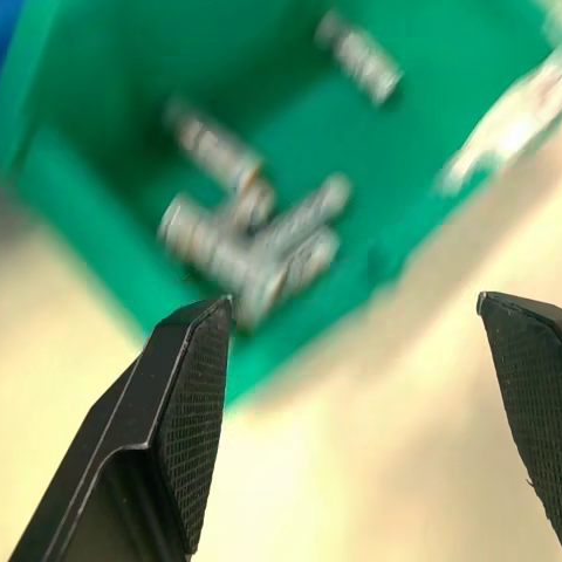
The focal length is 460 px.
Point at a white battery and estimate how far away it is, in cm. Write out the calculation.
Pixel: (367, 63)
Opposite edges: (343, 68), (374, 39)
Span in pixels = √((374 - 343)² + (68 - 39)²) = 42 px
Actual span ≈ 2.3 cm
Depth = focal length × actual span / span in pixels = 460 × 2.3 / 42 = 25.2 cm
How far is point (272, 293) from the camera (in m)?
0.18
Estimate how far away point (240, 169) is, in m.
0.20
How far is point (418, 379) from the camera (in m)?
0.20
